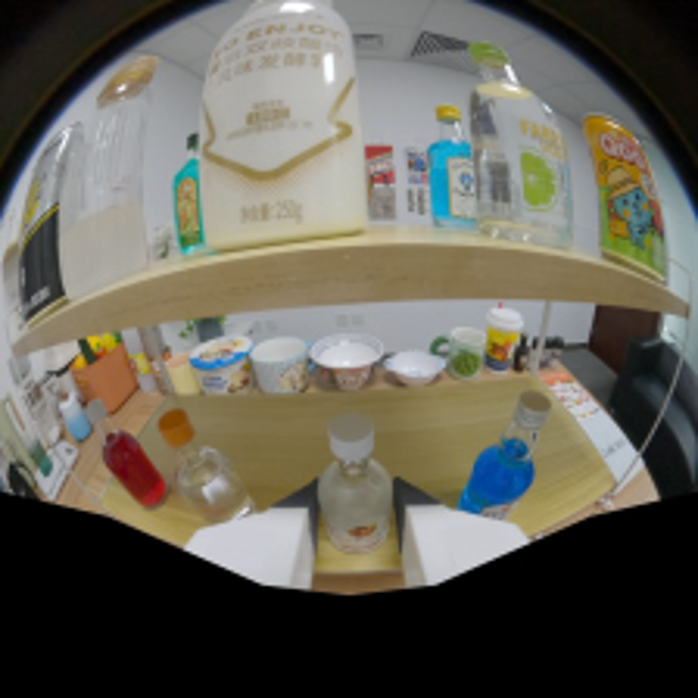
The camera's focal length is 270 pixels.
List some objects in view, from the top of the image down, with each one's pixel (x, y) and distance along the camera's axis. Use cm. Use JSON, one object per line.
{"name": "blue liquid bottle", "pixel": [450, 157], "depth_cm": 13.1}
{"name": "white yogurt bottle", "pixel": [503, 325], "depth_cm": 52.1}
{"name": "white bowl", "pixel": [350, 359], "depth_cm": 55.9}
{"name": "white ceramic cup", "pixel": [282, 363], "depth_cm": 50.2}
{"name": "white bowl", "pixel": [415, 366], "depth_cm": 59.5}
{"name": "yellow paper cup", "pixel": [179, 372], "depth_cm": 51.8}
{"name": "blue liquid bottle", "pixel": [503, 475], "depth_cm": 11.6}

